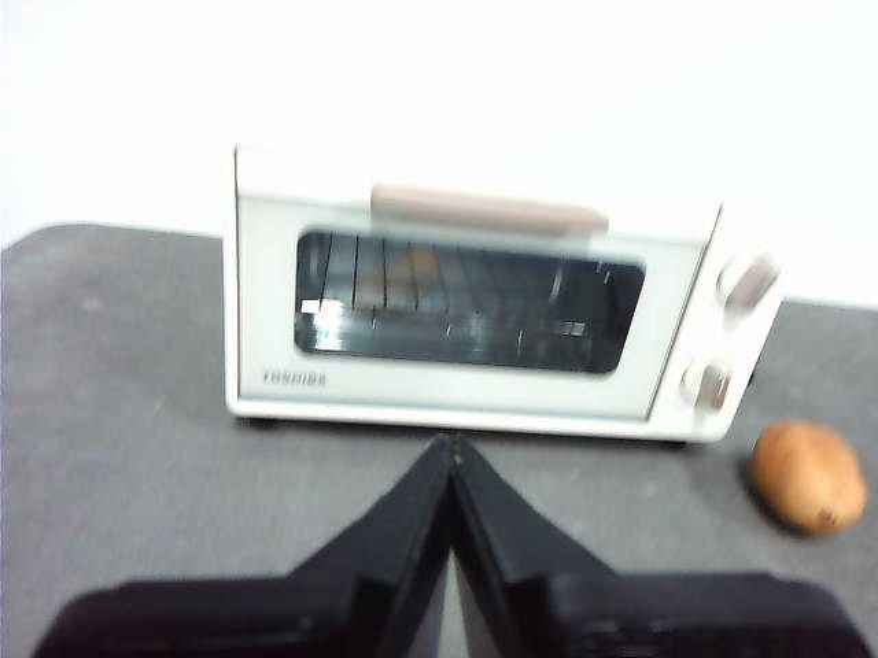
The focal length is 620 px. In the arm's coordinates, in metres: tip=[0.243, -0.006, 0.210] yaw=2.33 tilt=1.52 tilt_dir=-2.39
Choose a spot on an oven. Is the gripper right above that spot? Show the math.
Oven: pixel (473, 320)
Spot straight below the gripper: below the picture
Offset right in the picture ~ 0.028 m
Offset up in the picture ~ 0.278 m
Picture right, in the arm's axes = (cos(yaw), sin(yaw)) = (cos(2.33), sin(2.33)) = (-0.688, 0.725)
Picture up, in the arm's axes = (-sin(yaw), cos(yaw)) = (-0.725, -0.688)
Move = offset right * picture right + offset up * picture up = 0.028 * (-0.688, 0.725) + 0.278 * (-0.725, -0.688) = (-0.221, -0.171) m
Target = tip + move = (0.243, -0.006) + (-0.221, -0.171) = (0.022, -0.177) m
Length of the move = sqrt((-0.221)**2 + (-0.171)**2) = 0.279 m
Lined up (within 0.02 m)? 0.279 >= 0.02, so no
